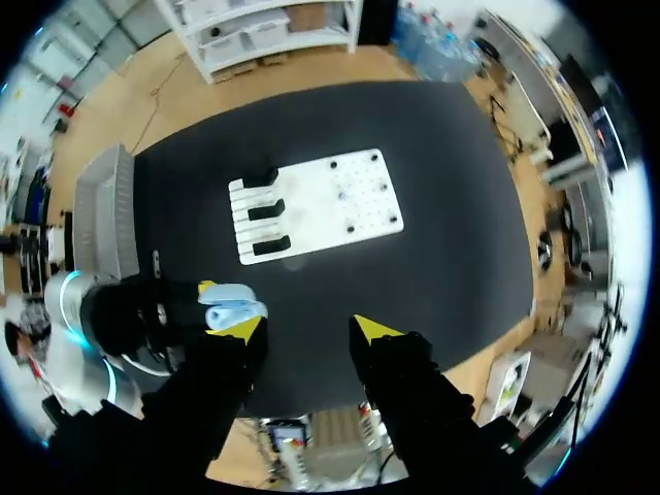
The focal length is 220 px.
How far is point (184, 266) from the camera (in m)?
0.371
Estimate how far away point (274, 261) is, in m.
0.373
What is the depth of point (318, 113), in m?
0.394
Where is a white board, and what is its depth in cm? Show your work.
Position in the image: (340, 198)
Opposite edges: (234, 222), (393, 188)
Apparent size = sqrt((393 - 234)**2 + (222 - 188)**2) = 163 px
Physical size ~ 29.3 cm
Depth = focal length * physical size / apparent size = 220 * 29.3 / 163 = 39.5 cm
